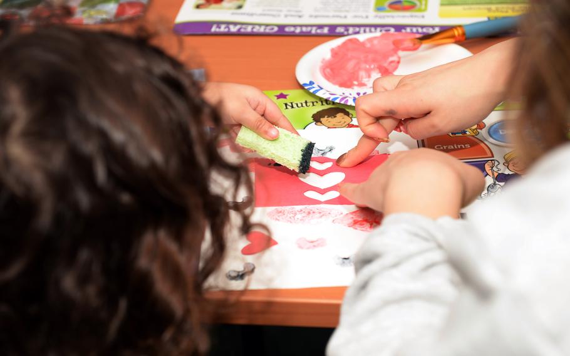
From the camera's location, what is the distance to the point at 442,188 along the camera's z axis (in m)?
0.56

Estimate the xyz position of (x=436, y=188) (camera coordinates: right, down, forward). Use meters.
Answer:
(0.14, 0.01, 0.56)

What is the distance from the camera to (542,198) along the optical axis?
0.35m

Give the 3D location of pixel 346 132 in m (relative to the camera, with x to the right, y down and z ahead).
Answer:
(0.08, -0.06, 0.80)

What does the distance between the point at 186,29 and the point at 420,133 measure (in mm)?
483

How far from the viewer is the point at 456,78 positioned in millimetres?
727

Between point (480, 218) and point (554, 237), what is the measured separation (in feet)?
0.15

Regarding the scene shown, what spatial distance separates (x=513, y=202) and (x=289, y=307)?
28cm

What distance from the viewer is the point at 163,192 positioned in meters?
0.44

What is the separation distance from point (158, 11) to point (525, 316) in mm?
906

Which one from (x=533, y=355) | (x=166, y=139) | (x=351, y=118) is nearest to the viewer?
(x=533, y=355)

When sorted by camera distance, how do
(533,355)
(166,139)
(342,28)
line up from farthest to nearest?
(342,28), (166,139), (533,355)

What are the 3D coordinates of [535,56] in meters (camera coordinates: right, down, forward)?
(0.17, -0.08, 0.40)

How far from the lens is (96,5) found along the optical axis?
1.08 metres

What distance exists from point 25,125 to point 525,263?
0.32m

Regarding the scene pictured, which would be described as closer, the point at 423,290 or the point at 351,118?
the point at 423,290

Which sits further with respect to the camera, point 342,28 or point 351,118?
point 342,28

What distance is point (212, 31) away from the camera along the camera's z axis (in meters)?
1.02

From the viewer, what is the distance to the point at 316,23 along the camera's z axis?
102 centimetres

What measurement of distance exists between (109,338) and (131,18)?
0.33 meters

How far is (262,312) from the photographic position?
58cm

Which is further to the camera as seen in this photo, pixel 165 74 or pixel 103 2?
pixel 103 2

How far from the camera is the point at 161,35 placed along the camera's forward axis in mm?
574
